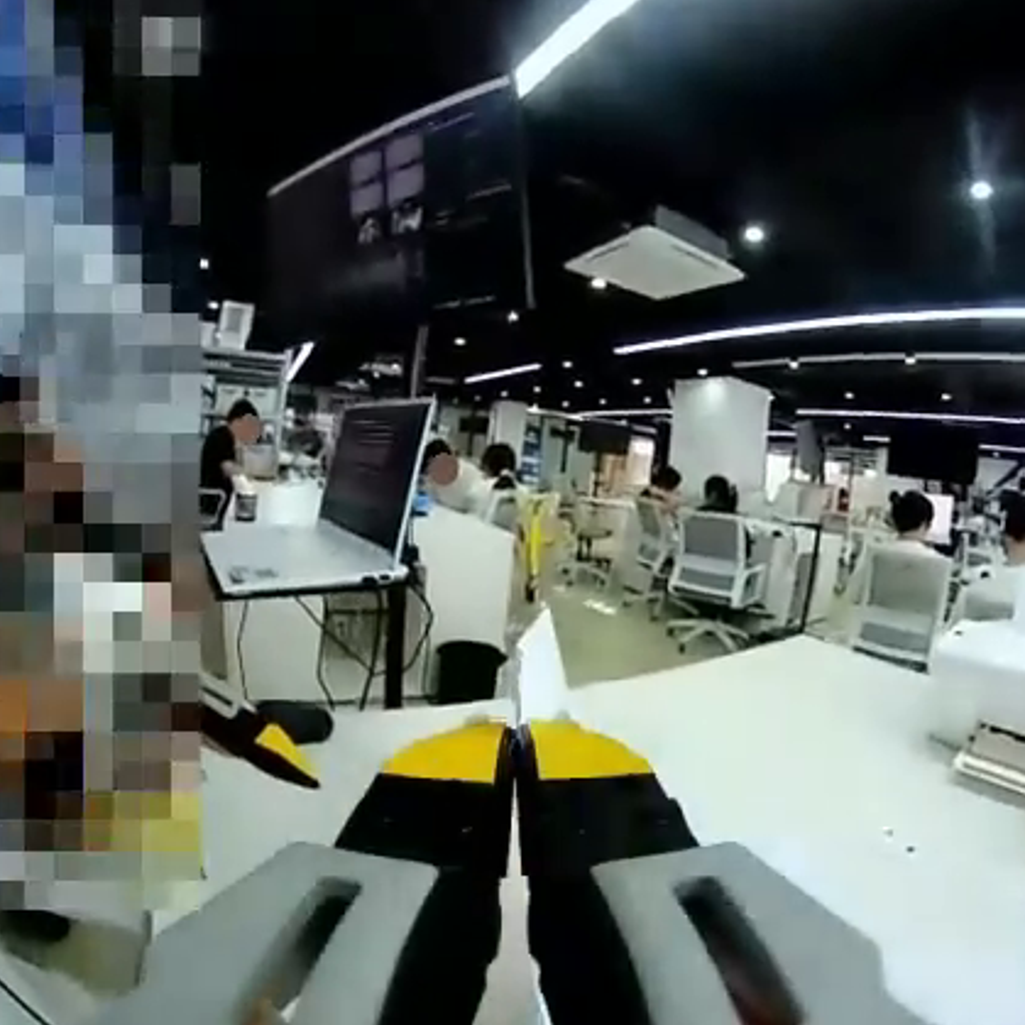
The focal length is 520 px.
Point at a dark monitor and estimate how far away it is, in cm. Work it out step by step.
Position in the image: (377, 453)
Edge pixels: (359, 535), (389, 404)
Apparent size = √((389 − 359)² + (535 − 404)²) = 134 px
True size ≈ 21.6 cm
Distance = focal length × true size ÷ apparent size = 520 × 21.6 ÷ 134 = 83.8 cm
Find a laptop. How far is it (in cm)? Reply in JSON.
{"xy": [351, 546], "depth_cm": 78.6}
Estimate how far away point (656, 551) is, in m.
3.621
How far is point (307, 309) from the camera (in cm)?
84.3
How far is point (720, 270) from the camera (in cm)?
299.9
